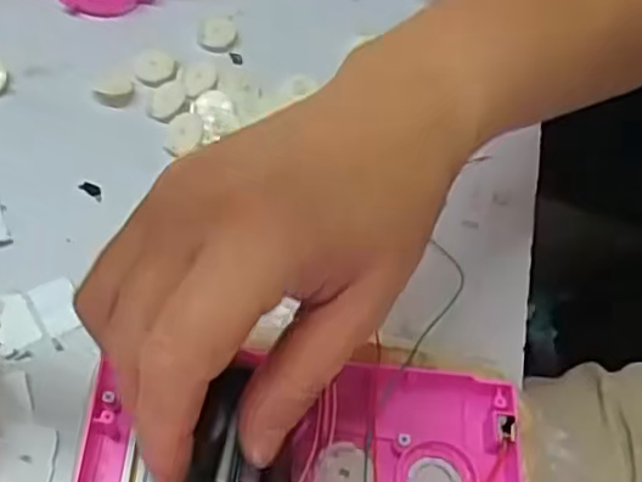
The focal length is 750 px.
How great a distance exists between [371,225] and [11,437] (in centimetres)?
19.6

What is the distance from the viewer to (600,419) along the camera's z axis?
41.0 centimetres

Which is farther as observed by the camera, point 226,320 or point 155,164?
point 155,164

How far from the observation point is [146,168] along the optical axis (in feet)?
1.301

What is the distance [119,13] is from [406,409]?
302 mm

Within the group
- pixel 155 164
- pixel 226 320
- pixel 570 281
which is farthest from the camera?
pixel 570 281

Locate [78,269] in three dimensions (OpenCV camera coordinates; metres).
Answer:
(-0.117, 0.014, 0.354)

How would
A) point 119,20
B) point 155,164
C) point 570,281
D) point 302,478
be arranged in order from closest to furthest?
point 302,478
point 155,164
point 119,20
point 570,281

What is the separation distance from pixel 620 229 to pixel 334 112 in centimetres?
88.5

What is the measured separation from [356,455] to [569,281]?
808mm

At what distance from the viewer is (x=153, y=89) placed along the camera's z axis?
424mm

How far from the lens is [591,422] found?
0.407 meters

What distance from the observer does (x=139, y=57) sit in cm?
43.3

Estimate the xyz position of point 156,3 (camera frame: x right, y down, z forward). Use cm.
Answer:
(-10.2, -14.4, 46.9)

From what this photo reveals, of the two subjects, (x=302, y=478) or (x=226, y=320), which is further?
(x=302, y=478)

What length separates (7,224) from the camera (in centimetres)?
36.3

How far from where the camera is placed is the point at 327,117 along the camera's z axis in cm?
22.2

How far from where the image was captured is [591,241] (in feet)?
3.372

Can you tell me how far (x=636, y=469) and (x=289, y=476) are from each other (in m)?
0.209

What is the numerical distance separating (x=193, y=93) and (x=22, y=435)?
0.689 feet

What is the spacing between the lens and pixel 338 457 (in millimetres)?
283

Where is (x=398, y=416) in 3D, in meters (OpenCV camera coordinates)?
(0.030, 0.070, 0.295)

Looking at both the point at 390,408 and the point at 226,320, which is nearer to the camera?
the point at 226,320
